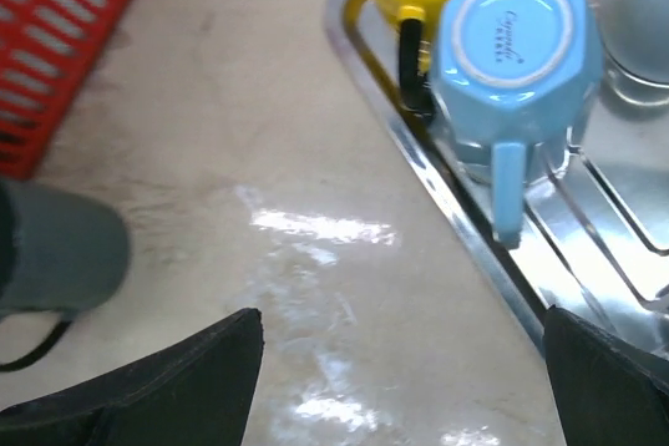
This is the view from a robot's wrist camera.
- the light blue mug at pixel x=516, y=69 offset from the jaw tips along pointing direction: 99 mm
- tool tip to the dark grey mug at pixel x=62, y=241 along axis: 119 mm
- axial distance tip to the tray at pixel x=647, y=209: 120 mm
